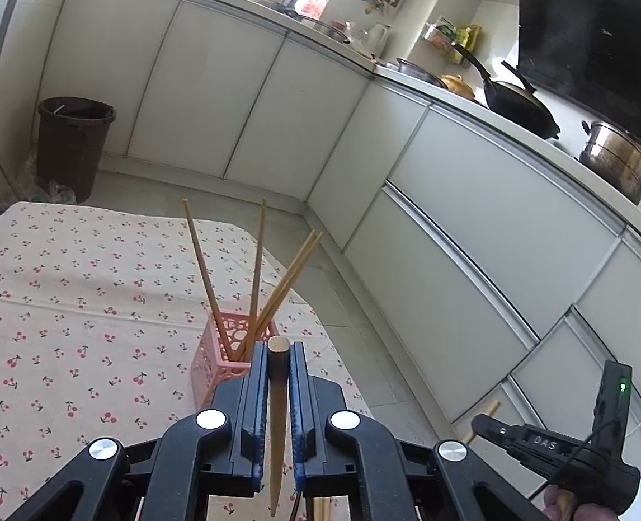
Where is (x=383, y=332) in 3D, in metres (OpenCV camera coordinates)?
(0.211, 0.235, 1.117)

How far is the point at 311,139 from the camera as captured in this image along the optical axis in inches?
53.97

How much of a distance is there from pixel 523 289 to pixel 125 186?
51.41 inches

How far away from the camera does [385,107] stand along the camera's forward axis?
47.08 inches

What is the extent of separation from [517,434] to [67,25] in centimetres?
141.3

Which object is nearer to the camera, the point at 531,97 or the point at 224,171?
the point at 531,97

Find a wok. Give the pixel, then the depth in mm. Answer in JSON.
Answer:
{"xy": [518, 102], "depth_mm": 936}

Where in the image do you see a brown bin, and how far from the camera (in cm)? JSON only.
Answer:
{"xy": [74, 144], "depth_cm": 75.0}

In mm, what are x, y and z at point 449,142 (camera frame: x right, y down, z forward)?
(394, -350, 946)

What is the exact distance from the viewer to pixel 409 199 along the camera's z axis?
1059 mm

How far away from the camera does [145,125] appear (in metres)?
1.057

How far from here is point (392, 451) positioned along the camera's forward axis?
6.8 cm

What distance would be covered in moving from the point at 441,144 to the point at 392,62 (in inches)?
35.67

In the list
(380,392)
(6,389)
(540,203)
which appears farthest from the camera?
(380,392)

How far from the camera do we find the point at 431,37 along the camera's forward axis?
1.401 m

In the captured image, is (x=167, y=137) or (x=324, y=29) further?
(x=324, y=29)

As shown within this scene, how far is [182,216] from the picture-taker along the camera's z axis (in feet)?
3.724

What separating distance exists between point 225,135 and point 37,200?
2.451ft

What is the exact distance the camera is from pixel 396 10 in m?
1.562
